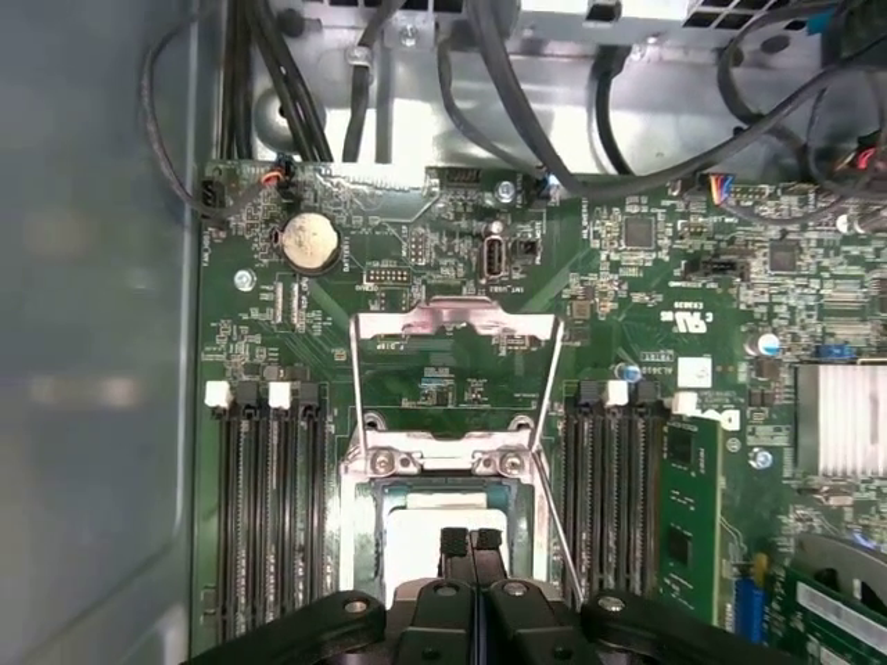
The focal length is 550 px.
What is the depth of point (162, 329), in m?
0.177
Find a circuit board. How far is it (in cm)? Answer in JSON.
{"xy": [667, 290], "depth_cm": 20.9}
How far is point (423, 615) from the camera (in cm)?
9.9
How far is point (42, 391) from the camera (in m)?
0.117
